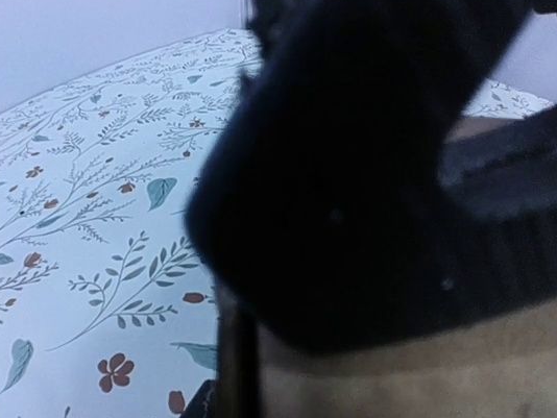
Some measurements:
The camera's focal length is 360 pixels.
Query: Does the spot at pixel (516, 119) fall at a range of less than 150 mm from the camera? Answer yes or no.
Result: No.
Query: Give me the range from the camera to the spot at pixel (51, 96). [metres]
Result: 0.390
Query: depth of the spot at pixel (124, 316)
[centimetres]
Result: 14.2
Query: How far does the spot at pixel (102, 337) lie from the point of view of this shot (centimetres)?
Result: 13.3
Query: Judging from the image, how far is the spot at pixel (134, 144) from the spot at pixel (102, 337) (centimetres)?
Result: 17.6
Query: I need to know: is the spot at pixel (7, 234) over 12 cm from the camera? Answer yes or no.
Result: Yes.
